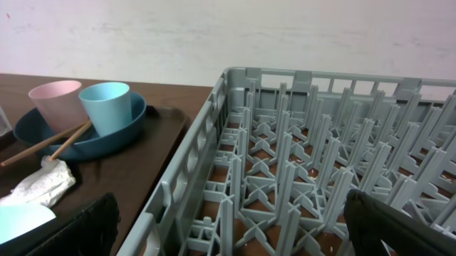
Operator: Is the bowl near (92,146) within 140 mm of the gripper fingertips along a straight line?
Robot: no
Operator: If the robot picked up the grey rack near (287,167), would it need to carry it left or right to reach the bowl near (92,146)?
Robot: left
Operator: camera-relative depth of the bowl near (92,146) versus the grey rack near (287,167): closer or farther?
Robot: farther
